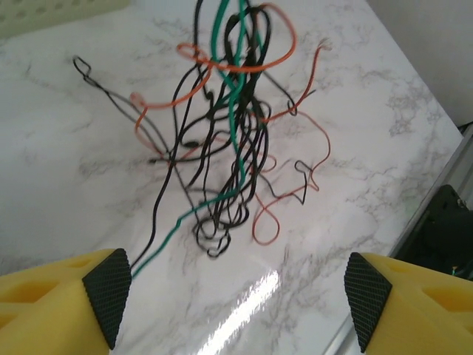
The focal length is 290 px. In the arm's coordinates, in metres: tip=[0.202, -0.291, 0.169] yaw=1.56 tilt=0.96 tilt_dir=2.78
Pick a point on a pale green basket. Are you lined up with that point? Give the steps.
Pale green basket: at (22, 16)
Where the gripper would land if it went straight down: (152, 277)
Gap right in the picture ≈ -0.127 m
Gap up in the picture ≈ 0.189 m
Picture right, in the arm's axes = (cos(yaw), sin(yaw)) = (cos(1.56), sin(1.56)) = (0.011, 1.000)
Picture up, in the arm's axes = (-sin(yaw), cos(yaw)) = (-1.000, 0.011)
Move = gap right × picture right + gap up × picture up = -0.127 × (0.011, 1.000) + 0.189 × (-1.000, 0.011) = (-0.190, -0.125) m
Target = tip + move = (0.202, -0.291) + (-0.190, -0.125) = (0.012, -0.416) m
Distance to move = √((-0.190)² + (-0.125)²) = 0.227 m
Lined up (within 0.02 m)? 0.227 ≥ 0.02, so no
